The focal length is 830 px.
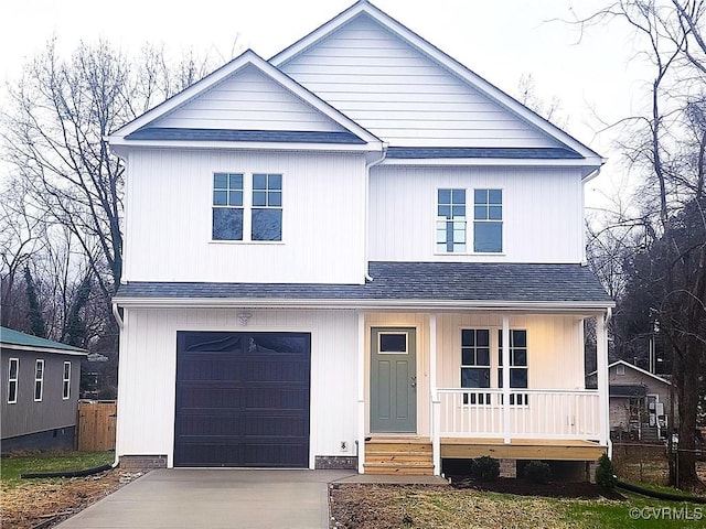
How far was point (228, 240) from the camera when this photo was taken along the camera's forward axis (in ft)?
49.6

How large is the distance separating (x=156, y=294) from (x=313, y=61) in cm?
610

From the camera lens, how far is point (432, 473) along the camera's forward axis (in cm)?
1406

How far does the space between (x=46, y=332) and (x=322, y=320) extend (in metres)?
31.2

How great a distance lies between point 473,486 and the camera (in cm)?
1309

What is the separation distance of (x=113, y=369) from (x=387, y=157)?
3081cm

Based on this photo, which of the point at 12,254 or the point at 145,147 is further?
the point at 12,254

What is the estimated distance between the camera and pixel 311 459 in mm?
14906

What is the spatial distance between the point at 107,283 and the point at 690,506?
28.5 meters

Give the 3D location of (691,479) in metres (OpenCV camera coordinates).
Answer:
(6.68, 4.26, 16.39)

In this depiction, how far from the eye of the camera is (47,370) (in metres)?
25.8

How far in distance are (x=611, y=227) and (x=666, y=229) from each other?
6.79ft

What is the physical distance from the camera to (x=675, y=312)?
67.2 ft

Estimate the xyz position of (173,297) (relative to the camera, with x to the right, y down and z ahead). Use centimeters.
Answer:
(-313, 57, 1447)

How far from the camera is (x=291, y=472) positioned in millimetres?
14484

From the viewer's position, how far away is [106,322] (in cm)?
4338

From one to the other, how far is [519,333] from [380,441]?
3.58 metres

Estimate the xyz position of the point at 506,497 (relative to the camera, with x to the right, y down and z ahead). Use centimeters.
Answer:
(227, 344, 1223)

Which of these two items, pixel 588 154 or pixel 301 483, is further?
pixel 588 154

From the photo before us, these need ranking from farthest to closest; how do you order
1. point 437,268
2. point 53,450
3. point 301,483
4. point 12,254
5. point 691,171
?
point 12,254 → point 53,450 → point 691,171 → point 437,268 → point 301,483

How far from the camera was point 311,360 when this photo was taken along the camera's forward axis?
49.6 feet

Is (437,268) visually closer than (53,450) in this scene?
Yes

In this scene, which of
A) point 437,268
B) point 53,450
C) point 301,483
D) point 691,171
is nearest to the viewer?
point 301,483
